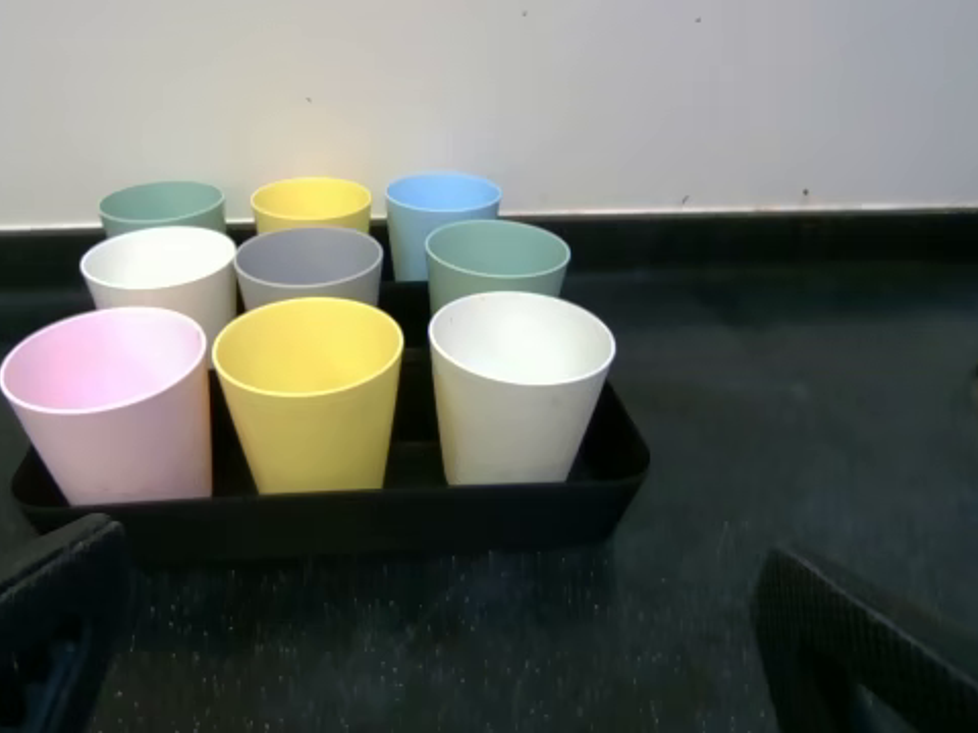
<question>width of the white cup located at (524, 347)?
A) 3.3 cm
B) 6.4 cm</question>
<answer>B</answer>
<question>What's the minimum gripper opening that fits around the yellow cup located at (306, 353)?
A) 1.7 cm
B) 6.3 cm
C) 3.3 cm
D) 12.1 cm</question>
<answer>B</answer>
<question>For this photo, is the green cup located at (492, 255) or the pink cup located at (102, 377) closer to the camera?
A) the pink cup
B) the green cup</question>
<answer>A</answer>
